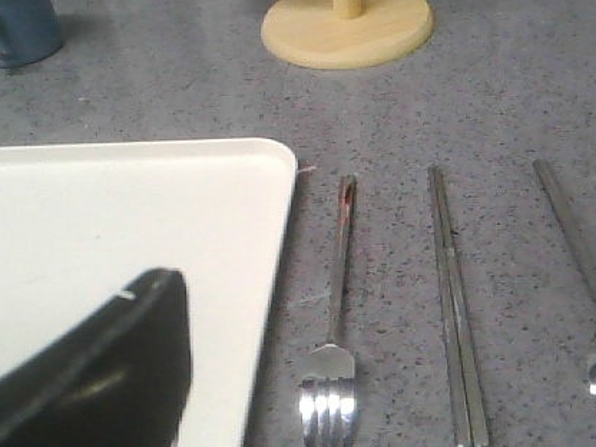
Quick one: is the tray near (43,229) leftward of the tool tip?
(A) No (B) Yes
B

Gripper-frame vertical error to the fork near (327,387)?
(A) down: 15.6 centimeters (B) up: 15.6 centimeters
A

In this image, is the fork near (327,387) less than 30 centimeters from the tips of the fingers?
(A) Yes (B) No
A

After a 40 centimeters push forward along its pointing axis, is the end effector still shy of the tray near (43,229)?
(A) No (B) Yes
A

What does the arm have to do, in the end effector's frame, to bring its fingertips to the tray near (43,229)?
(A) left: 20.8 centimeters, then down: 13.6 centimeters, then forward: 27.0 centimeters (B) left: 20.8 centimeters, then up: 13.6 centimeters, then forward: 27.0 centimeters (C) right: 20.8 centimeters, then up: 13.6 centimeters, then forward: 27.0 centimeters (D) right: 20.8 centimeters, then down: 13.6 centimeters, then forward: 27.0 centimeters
A

